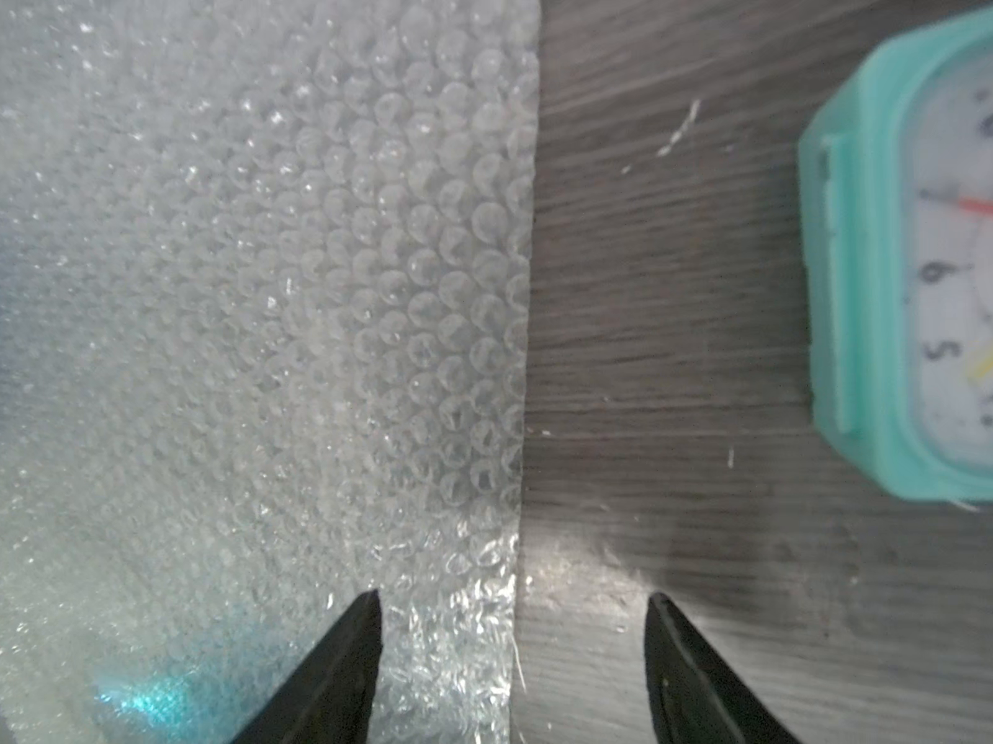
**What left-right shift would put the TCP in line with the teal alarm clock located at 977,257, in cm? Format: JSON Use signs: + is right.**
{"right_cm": 6.3}

